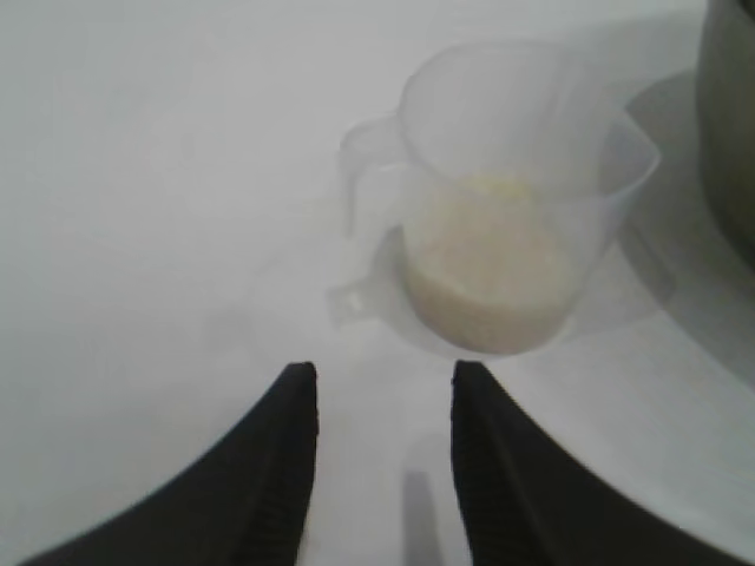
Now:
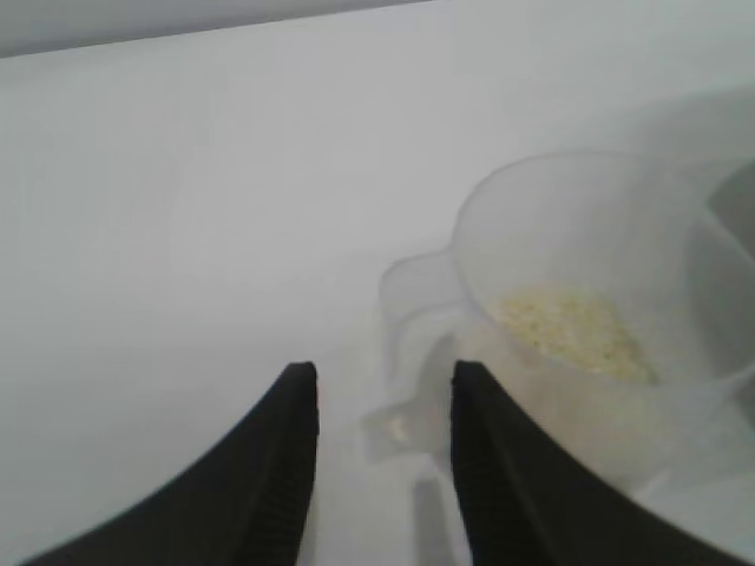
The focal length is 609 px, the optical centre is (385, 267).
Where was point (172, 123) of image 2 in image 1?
[129, 51]
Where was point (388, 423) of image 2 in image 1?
[348, 297]
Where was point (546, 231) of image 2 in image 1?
[483, 140]
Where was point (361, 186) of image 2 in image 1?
[315, 105]
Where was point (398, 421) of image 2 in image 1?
[355, 295]
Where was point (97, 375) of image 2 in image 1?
[81, 269]
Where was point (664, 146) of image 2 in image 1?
[587, 67]
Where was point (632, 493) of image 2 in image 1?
[551, 339]
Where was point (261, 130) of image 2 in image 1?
[216, 56]
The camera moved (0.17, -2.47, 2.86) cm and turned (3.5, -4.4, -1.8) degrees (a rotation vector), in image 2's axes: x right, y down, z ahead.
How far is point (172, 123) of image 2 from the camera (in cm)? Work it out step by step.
Match in image 1: (129, 51)
Lens distortion: small
With the camera's turn undone = (129, 51) rotated by (-3.5, 4.4, 1.8) degrees = (193, 91)
Shift in y = 91 − 123 = -32 px
Pixels from centre = 91 − 267 = -176 px
Depth = (focal length × move down − pixels from centre × move ahead) ÷ shift = (609 × (-2.47) − (-176) × 2.86) ÷ (-32) = (-1504.23 − (-503.36)) ÷ (-32) = -1000.87 ÷ (-32) = 31.3 cm
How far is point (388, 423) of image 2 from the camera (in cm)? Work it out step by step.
Match in image 1: (348, 297)
Lens distortion: small
With the camera's turn undone = (348, 297) rotated by (-3.5, 4.4, 1.8) degrees = (393, 334)
Shift in y = 334 − 423 = -89 px
Pixels from centre = 334 − 267 = 67 px
Depth = (focal length × move down − pixels from centre × move ahead) ÷ shift = (609 × (-2.47) − 67 × 2.86) ÷ (-89) = (-1504.23 − 191.62) ÷ (-89) = -1695.85 ÷ (-89) = 19.1 cm
